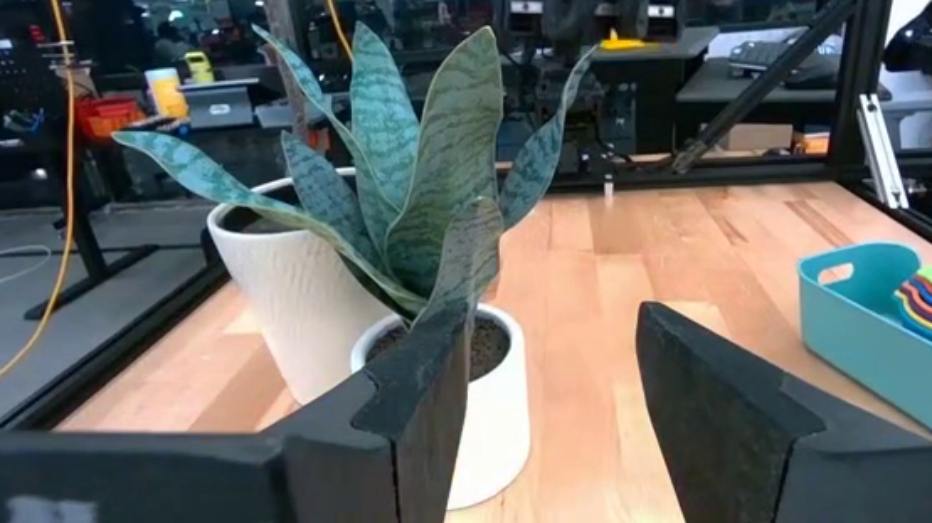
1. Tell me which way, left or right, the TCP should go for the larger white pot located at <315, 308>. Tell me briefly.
Going by the photo, left.
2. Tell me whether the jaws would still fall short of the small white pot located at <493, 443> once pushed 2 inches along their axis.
Yes
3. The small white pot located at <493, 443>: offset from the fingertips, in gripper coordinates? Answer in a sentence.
Move 0.6 inches to the left, 5.6 inches down and 5.0 inches forward.
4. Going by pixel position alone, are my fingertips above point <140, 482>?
Yes.
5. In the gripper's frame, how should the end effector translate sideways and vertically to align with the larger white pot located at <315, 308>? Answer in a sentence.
The gripper should go 4.7 inches to the left and 3.9 inches down.
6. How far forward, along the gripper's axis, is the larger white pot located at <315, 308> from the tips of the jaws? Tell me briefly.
7.4 inches ahead.
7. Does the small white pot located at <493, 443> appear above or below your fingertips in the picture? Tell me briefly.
In the picture, the small white pot located at <493, 443> is below the fingertips.
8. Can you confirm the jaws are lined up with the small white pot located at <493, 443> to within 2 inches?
No
